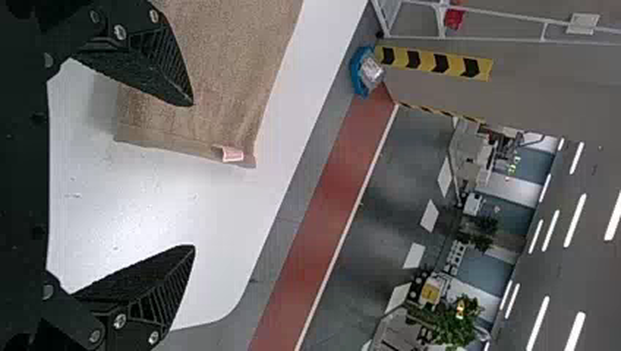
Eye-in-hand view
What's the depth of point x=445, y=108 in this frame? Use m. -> Depth: 2.63 metres.
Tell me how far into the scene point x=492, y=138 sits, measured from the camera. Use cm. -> About 860 centimetres.
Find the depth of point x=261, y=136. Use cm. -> About 39 centimetres.
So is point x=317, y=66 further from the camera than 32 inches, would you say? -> No.
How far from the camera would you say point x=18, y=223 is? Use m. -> 0.09 metres, roughly.
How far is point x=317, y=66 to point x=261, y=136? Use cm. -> Looks like 13 centimetres.
